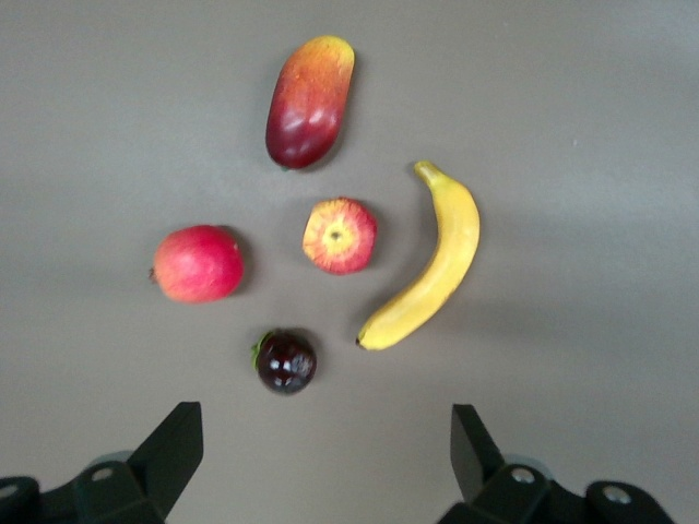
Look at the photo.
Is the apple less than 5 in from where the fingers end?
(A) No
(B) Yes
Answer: A
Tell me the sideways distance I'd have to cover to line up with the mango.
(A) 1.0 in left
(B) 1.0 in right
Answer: A
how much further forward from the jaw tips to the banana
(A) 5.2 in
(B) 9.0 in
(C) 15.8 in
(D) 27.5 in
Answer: B
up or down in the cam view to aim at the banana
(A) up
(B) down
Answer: A
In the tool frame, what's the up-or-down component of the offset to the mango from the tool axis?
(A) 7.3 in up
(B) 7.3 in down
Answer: A
